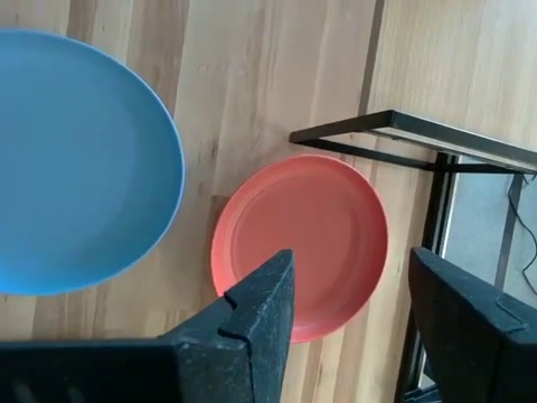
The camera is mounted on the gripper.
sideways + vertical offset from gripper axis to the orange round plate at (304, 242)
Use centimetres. The gripper should go 2.9cm to the left and 12.7cm down.
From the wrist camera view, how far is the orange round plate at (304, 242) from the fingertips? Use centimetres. Estimated at 29.6cm.
